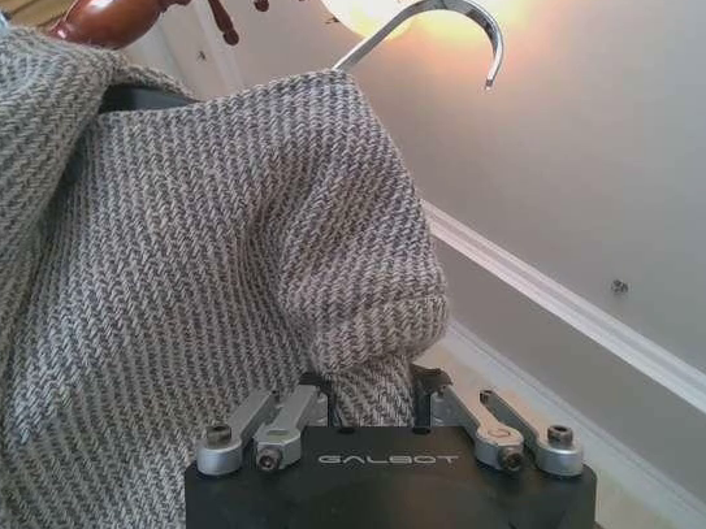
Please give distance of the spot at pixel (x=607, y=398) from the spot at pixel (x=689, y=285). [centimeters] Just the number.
113.2
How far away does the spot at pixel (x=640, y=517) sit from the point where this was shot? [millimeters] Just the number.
3129
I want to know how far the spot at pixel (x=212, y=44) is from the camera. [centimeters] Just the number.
386.3
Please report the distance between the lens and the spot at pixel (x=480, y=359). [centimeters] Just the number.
381.8
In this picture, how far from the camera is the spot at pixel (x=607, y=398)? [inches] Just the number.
121.3
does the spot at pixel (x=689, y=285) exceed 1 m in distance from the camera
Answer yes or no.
yes
